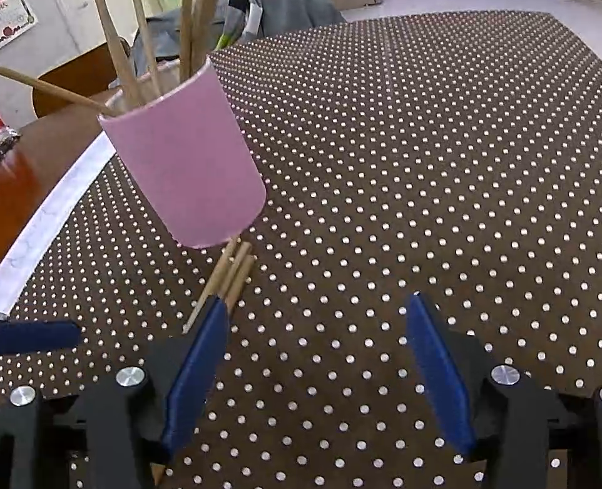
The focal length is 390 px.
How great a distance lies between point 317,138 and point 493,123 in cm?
15.5

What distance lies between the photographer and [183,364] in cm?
9.0

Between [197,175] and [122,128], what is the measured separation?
0.176 feet

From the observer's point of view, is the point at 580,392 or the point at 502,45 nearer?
the point at 580,392

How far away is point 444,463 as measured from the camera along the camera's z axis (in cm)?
14.1

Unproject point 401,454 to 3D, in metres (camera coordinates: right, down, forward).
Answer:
(0.043, 0.094, 0.150)

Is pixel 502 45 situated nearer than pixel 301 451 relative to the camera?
No

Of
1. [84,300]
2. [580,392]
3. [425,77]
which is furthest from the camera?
[425,77]

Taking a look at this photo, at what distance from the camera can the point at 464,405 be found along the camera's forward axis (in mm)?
75

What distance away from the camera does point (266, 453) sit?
16.7cm

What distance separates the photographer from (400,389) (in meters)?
0.172

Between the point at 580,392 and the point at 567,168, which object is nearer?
the point at 580,392

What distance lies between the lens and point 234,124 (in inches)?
9.35

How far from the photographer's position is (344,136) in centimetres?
32.6

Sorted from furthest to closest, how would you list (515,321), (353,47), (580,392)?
(353,47) > (515,321) > (580,392)

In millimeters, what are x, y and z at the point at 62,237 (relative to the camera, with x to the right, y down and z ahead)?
(-238, -1, 337)

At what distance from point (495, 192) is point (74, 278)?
1.089 feet

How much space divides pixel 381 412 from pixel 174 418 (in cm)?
11.9

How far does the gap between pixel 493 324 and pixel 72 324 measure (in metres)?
0.227

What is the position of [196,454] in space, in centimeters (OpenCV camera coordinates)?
(-5.3, 10.8, 17.2)

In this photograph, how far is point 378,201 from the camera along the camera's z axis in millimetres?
262

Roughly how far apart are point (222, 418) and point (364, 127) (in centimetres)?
26.0

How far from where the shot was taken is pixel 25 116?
39.76 inches
